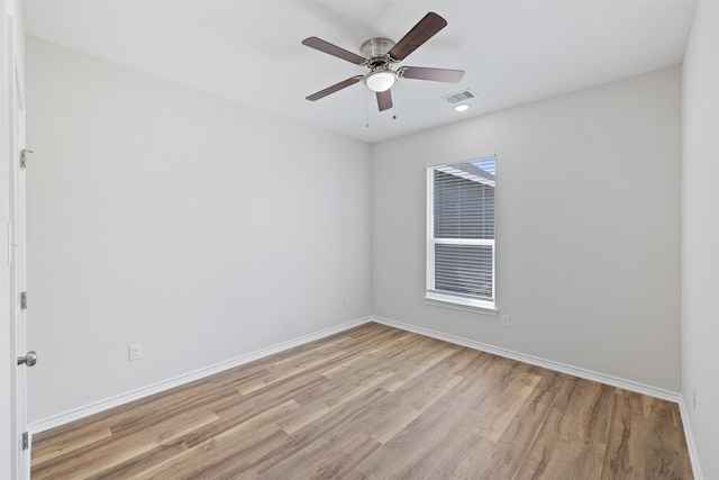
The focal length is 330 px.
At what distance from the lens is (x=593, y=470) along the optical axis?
184cm

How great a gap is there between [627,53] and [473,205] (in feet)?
5.90

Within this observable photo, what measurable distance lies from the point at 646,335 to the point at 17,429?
13.3 feet

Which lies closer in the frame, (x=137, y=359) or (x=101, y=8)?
(x=101, y=8)

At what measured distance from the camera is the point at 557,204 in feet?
10.1

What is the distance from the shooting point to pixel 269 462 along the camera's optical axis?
6.27ft

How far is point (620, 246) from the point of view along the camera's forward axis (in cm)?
275

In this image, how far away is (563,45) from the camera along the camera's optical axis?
7.41ft

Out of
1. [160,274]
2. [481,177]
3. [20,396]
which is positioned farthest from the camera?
[481,177]

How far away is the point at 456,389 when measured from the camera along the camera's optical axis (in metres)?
2.75

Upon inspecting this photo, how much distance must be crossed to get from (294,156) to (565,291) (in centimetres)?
311

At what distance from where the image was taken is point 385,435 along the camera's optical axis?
2154 millimetres

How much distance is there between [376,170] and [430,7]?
2795 mm

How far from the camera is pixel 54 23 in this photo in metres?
2.04

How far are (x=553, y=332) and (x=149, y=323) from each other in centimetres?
362

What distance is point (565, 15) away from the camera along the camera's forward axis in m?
1.96

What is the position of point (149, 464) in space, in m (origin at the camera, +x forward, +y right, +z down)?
(1.88, -1.21, 1.30)

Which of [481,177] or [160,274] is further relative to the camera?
[481,177]

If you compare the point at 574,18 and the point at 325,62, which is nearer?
the point at 574,18

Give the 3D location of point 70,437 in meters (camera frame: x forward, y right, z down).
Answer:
(2.11, -1.88, 1.28)

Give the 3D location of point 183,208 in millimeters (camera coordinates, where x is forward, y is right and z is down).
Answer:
(2861, -1545, -276)

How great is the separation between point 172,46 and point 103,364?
2379 mm

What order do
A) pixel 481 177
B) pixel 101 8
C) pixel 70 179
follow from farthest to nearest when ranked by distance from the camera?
pixel 481 177 → pixel 70 179 → pixel 101 8
